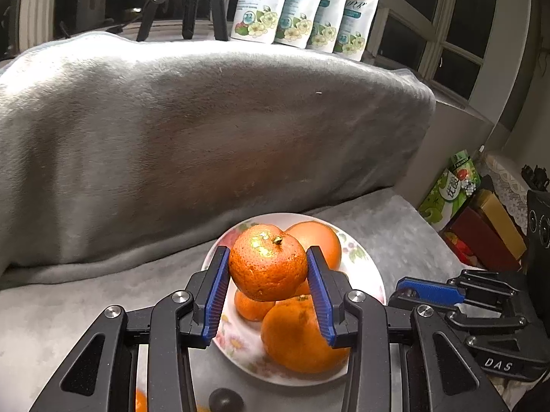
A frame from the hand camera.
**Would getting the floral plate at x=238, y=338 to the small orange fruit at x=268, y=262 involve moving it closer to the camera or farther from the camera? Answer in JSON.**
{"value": "closer"}

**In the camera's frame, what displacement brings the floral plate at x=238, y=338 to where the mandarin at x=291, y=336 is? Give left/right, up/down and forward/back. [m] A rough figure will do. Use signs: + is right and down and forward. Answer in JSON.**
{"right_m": 0.04, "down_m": -0.02, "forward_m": -0.03}

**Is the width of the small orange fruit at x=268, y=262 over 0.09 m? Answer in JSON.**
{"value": false}

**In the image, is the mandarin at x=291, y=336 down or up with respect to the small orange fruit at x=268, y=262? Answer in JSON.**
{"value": "down"}

